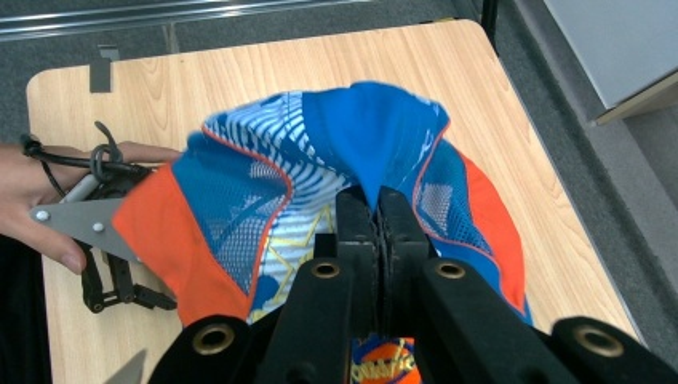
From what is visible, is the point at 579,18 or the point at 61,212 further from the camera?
the point at 579,18

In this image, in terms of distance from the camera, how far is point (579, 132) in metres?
1.283

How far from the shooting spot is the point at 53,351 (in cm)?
30.5

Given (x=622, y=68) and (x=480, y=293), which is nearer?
(x=480, y=293)

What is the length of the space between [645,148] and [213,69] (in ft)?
5.244

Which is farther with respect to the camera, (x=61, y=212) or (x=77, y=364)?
(x=77, y=364)

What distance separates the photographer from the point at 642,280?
1.132 m

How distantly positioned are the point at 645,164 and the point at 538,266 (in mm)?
1272

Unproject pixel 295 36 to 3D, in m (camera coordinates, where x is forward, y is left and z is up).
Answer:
(1.216, 0.152, 0.546)

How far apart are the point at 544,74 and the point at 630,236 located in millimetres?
660

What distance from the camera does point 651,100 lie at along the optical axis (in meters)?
1.201

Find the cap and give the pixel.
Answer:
(240,199)

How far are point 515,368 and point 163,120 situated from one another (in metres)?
0.422

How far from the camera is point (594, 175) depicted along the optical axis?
4.040ft

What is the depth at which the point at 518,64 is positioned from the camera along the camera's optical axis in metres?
1.335

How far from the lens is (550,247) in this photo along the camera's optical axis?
0.430m

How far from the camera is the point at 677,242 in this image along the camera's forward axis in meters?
1.203

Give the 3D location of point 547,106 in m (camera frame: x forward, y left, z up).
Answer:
(1.295, -0.785, 0.319)
